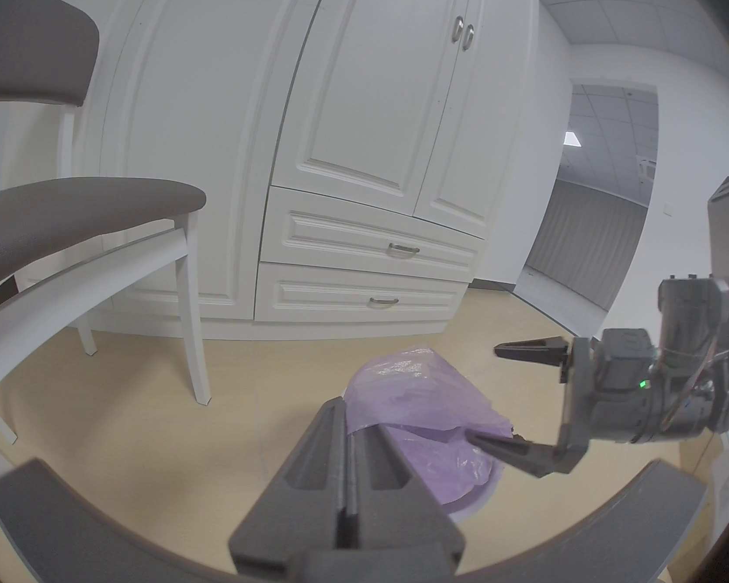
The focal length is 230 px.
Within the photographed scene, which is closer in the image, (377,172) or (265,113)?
(265,113)

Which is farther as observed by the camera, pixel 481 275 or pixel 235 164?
pixel 481 275

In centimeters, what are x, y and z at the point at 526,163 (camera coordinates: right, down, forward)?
(142.0, -108.4, 155.9)

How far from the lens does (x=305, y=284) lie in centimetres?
60.3

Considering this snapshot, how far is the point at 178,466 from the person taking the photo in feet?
0.86

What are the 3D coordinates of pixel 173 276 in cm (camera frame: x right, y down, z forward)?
(-46.2, -3.3, 43.7)

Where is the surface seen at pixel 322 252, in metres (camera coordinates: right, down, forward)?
(-0.107, -0.101, 0.573)

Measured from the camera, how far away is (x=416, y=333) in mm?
935

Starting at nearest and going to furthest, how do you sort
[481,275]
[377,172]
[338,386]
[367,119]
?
[367,119], [377,172], [338,386], [481,275]

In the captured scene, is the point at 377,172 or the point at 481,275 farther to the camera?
the point at 481,275

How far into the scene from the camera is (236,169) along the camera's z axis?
39.5 centimetres

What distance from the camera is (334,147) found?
1.501 ft

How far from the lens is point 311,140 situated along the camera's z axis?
430 mm

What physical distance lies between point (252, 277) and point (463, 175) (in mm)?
694

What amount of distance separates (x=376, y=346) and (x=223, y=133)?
2.484ft

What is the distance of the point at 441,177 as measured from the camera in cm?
61.3

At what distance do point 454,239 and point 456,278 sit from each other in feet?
0.55

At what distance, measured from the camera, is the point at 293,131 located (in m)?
0.41

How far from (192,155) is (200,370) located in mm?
438

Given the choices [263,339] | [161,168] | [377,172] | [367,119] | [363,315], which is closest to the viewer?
[161,168]

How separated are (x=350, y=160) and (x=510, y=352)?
499mm

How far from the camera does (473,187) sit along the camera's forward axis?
679 mm

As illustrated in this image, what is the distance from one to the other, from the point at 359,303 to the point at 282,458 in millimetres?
476
